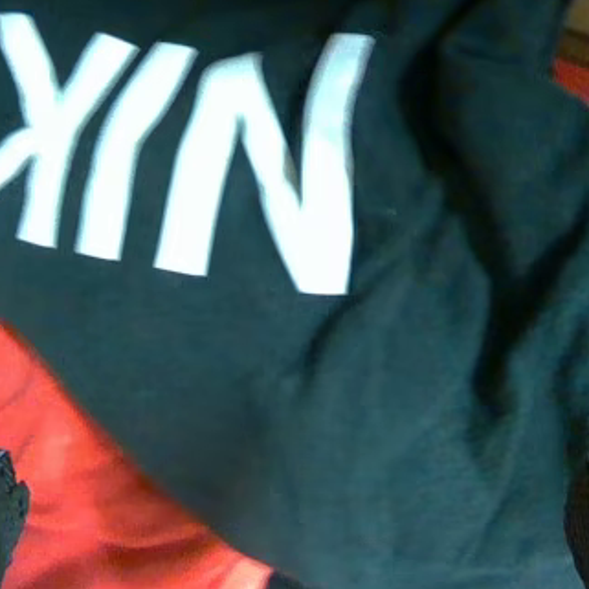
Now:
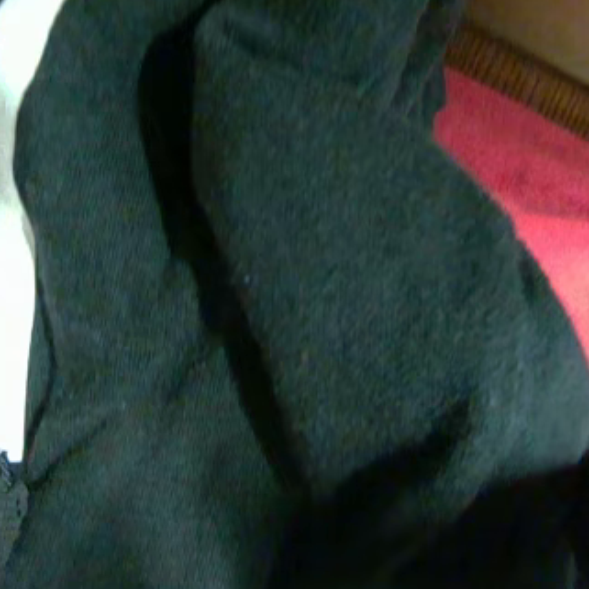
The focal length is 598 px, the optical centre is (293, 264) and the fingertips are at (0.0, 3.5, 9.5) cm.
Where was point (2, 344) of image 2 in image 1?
[336, 223]
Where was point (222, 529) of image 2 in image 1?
[464, 311]
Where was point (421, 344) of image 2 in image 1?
[565, 177]
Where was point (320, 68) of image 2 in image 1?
[501, 58]
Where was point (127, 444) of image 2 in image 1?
[407, 271]
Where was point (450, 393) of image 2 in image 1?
[581, 200]
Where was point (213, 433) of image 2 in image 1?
[455, 258]
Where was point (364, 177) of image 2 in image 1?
[528, 107]
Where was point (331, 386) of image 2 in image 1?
[522, 209]
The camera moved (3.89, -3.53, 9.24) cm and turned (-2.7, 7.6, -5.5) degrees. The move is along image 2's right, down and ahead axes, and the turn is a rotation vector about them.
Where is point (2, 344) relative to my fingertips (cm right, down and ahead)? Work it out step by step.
In image 1: (336, 223)
Lens distortion: small
Corrected for the turn = (336, 223) rotated by (2.7, -7.6, 5.5) degrees = (262, 195)
Disparity in x = 262 - 2 = 260 px
Pixels from centre = 262 - 293 = -31 px
Depth = (focal length · move right - pixels from centre · move ahead) / disparity = (598 · 3.89 - (-31) · 9.24) / 260 = (2326.22 - (-286.44)) / 260 = 2612.66 / 260 = 10.0 cm
Right of the camera = (x - centre x) · depth / focal length = (2 - 293) · 10.0 / 598 = -4.9 cm
Down from the camera = (y - centre y) · depth / focal length = (344 - 264) · 10.0 / 598 = 1.3 cm
Offset = (right, down, depth) - fingertips = (-4.9, 1.3, 10.0) - (0.0, 3.5, 9.5) = (-4.9, -2.2, 0.5) cm
Between the fingers? maybe
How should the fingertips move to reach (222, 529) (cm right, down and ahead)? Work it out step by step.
In image 1: (464, 311)
Lens distortion: small
Corrected for the turn = (464, 311) rotated by (2.7, -7.6, 5.5) degrees = (377, 294)
Disparity in y = 294 - 529 = -235 px
Pixels from centre = 294 - 264 = 30 px
Depth = (focal length · move down - pixels from centre · move ahead) / disparity = (598 · (-3.53) - 30 · 9.24) / (-235) = (-2110.94 - 277.2) / (-235) = -2388.14 / (-235) = 10.2 cm
Right of the camera = (x - centre x) · depth / focal length = (222 - 293) · 10.2 / 598 = -1.2 cm
Down from the camera = (y - centre y) · depth / focal length = (529 - 264) · 10.2 / 598 = 4.5 cm
Offset = (right, down, depth) - fingertips = (-1.2, 4.5, 10.2) - (0.0, 3.5, 9.5) = (-1.2, 1.0, 0.7) cm
Between the fingers? maybe
